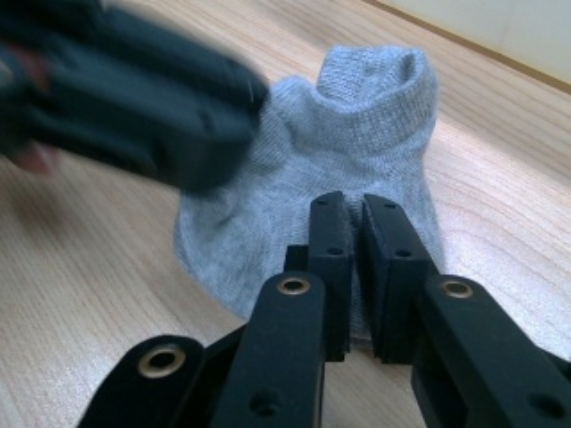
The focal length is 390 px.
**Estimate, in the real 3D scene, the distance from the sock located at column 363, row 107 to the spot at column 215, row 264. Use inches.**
About 2.1 inches.

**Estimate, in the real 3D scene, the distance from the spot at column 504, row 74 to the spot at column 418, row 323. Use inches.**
About 5.2 inches.

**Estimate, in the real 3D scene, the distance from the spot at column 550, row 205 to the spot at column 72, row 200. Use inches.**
About 6.7 inches.

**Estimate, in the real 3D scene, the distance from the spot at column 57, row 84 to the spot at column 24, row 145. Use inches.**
About 0.6 inches.

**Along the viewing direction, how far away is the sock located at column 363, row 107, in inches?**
About 3.5 inches.

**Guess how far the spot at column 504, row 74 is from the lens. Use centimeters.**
About 15.3 centimeters.

